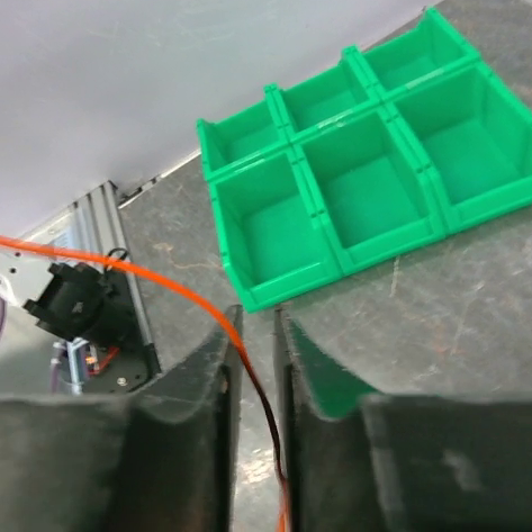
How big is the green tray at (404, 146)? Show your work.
Physical span ≈ 36.0 cm
Edge pixels: (214, 210), (513, 93)
Span in the image = √((513 − 214)² + (210 − 93)²) = 321 px
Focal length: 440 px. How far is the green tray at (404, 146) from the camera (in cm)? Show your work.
Depth = focal length × physical span / span in the image = 440 × 36.0 / 321 = 49.3 cm
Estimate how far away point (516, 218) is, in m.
0.482
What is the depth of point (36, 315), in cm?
47.4
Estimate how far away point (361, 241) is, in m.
0.537
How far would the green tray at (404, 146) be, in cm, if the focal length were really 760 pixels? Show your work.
Depth = focal length × physical span / span in the image = 760 × 36.0 / 321 = 85.2 cm
